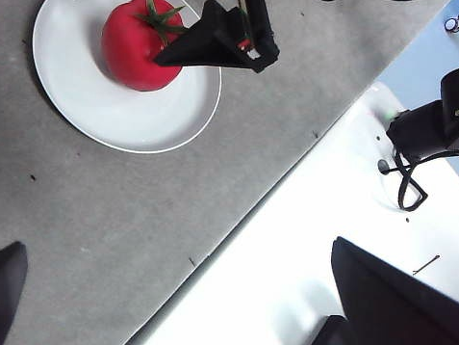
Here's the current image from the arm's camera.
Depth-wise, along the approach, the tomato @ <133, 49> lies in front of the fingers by 27cm.
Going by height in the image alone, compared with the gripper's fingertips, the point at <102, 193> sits higher.
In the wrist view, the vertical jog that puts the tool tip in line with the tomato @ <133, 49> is 2cm up.
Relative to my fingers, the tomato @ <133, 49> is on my left.
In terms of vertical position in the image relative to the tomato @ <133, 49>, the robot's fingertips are further down.
